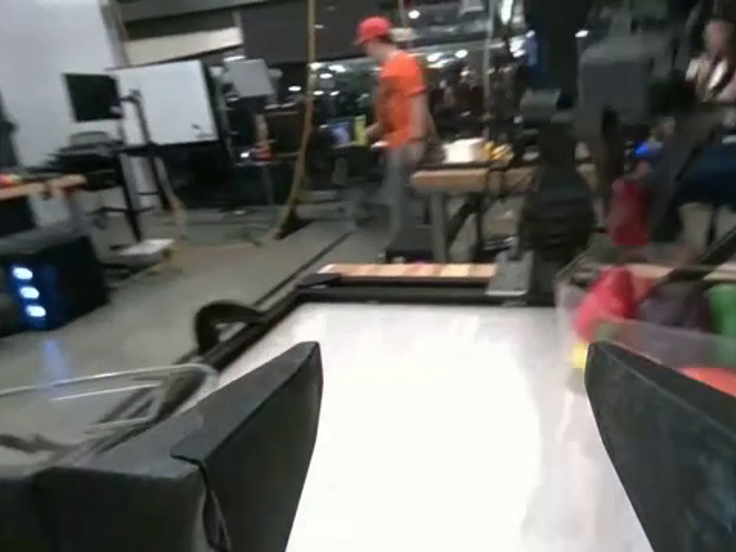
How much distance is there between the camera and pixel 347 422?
460 millimetres

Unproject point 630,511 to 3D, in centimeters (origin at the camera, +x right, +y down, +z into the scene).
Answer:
(17.7, 15.9, 31.7)

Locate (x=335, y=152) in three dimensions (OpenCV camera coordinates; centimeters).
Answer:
(-24.4, -94.5, 385.1)

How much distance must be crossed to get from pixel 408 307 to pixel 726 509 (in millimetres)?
630

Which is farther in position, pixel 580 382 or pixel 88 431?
pixel 580 382

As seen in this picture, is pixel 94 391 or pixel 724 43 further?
pixel 94 391

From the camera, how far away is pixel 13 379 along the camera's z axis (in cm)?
240.3

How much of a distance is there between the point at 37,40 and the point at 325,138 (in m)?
2.451

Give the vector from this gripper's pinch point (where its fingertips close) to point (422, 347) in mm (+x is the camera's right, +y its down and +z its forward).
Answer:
(45, 63, 466)

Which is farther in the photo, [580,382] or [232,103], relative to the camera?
[232,103]

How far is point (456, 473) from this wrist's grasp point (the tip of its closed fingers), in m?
0.303

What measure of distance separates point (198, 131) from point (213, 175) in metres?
0.413

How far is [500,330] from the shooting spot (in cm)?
59.0

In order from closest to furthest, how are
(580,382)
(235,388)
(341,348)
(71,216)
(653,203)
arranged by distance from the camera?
1. (235,388)
2. (653,203)
3. (580,382)
4. (341,348)
5. (71,216)

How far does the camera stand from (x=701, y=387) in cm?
7.7

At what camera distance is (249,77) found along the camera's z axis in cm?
432.4

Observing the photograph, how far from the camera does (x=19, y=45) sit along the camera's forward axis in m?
4.031

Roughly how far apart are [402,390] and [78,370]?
2.391 metres

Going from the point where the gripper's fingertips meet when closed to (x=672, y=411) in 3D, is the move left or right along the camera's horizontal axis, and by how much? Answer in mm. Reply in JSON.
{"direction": "right", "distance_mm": 28}

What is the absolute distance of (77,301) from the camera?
303.4 centimetres

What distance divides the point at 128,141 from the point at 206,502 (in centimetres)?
419.4

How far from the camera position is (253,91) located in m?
4.352

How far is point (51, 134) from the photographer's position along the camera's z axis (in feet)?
13.747

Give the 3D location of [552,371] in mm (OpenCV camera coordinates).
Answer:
(187, 97, 487)

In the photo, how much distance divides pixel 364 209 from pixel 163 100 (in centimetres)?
200.9

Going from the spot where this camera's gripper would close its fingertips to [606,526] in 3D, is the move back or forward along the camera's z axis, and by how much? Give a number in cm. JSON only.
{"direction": "forward", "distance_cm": 20.0}

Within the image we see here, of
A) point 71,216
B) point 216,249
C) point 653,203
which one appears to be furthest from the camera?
point 216,249
